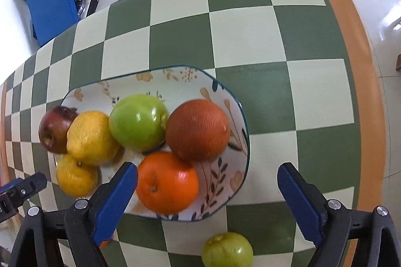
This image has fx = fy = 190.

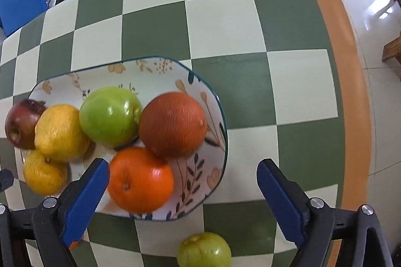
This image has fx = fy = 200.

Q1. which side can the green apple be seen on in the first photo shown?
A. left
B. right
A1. A

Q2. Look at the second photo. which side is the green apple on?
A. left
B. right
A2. A

